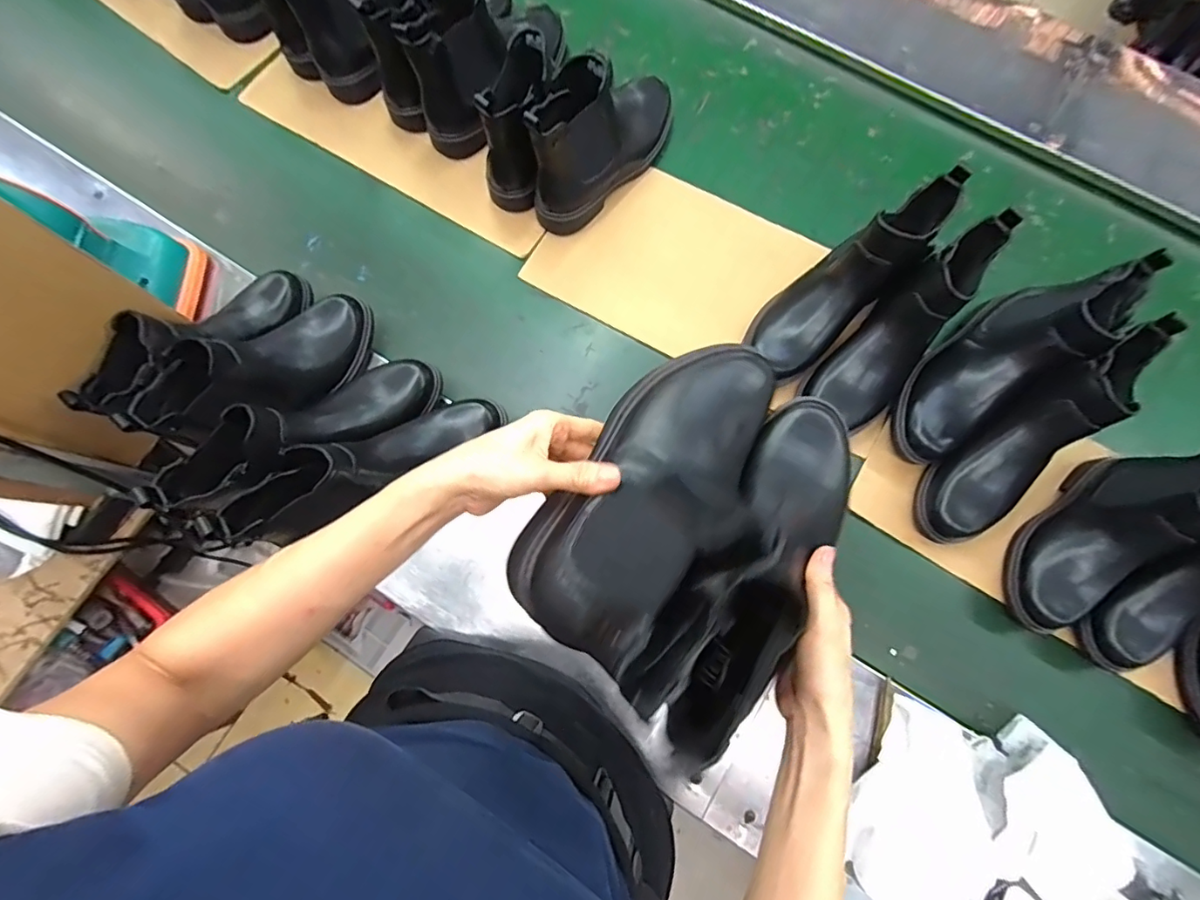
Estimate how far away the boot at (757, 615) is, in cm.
34.6
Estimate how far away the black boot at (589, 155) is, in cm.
68.7
